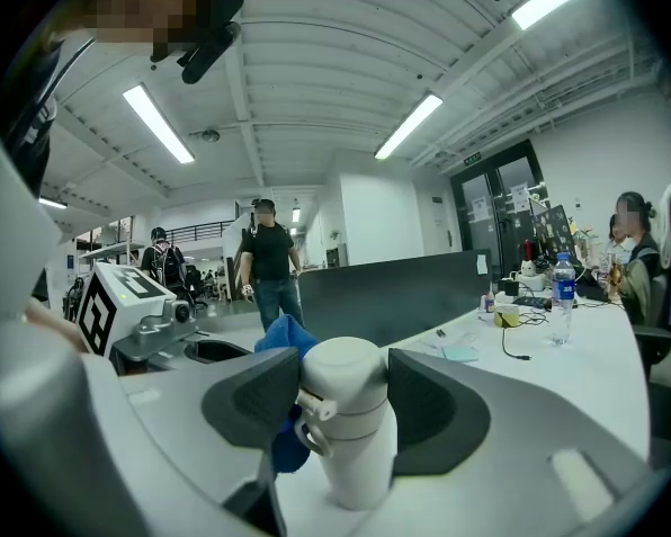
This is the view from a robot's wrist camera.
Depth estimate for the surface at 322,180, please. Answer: Around 339 cm.
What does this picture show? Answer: A gripper is around a white bottle at a white desk in an office, with a few people in the background.
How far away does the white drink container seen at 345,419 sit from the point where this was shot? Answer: Around 10 cm.
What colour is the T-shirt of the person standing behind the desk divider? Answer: Black
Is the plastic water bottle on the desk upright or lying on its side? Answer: Upright
